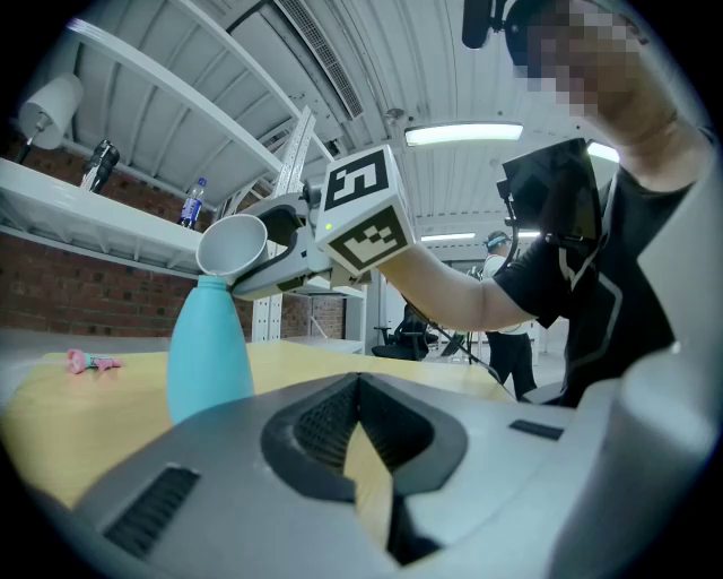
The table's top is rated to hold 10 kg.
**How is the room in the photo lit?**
It is lit by bright light panels on the ceiling.

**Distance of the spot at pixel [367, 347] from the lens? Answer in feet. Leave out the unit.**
7.4

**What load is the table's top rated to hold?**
10 kg

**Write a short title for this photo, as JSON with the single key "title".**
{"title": "Gripper Tipping a Cup Over a Teal Bottle"}

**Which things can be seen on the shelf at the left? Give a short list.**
A white lamp-like object, a dark cylindrical item, a plastic bottle

